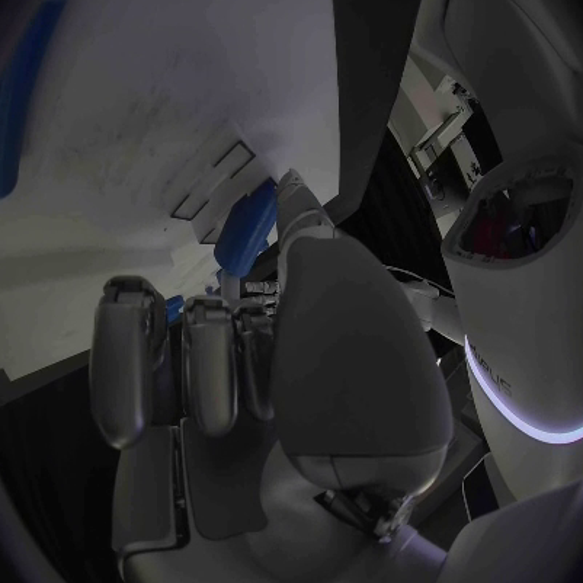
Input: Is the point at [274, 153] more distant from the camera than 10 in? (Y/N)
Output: N.
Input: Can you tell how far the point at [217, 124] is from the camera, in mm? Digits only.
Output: 84
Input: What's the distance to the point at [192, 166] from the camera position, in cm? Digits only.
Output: 9.4
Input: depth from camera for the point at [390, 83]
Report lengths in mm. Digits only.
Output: 124
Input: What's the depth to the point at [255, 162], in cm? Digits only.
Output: 10.9
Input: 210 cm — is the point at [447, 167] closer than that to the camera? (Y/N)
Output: Y.
